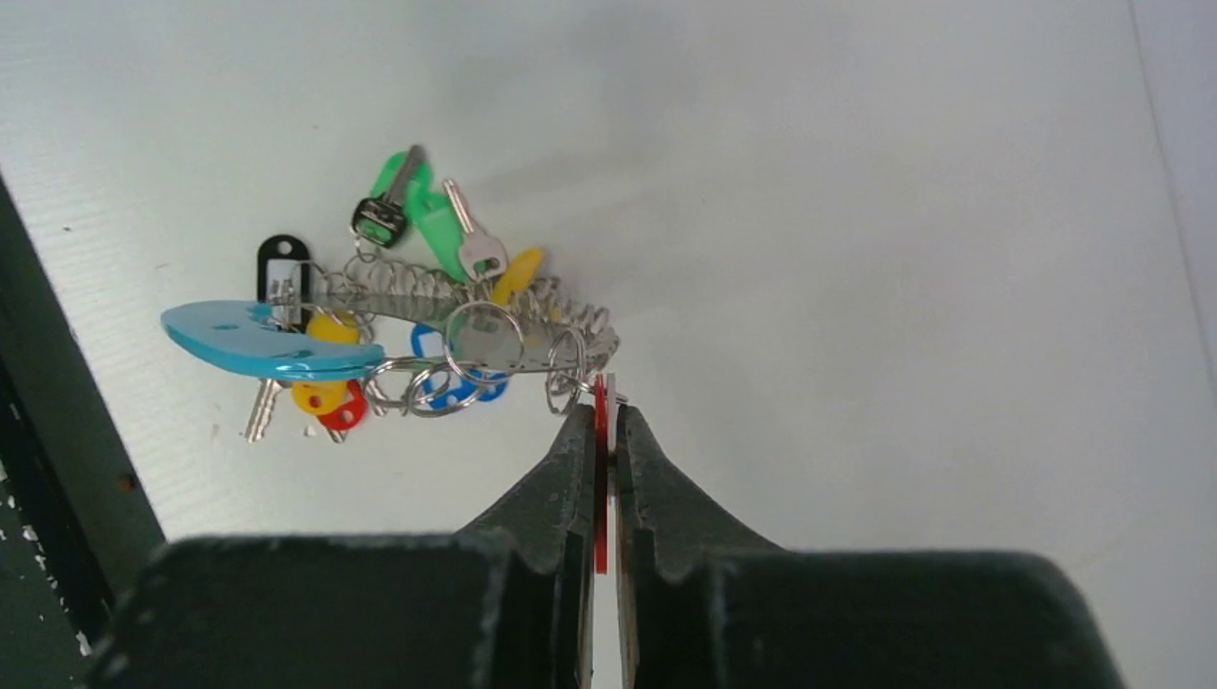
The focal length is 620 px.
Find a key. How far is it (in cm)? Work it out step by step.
Pixel: (484, 251)
Opposite edges: (445, 180), (493, 276)
Size in the image = sqrt((493 - 445)**2 + (276 - 180)**2) = 107 px
Physical size ~ 5.3 cm
Distance = focal length * physical size / size in the image = 620 * 5.3 / 107 = 30.7 cm
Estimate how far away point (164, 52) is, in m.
0.267
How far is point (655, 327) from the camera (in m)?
0.342
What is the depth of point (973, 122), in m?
0.413
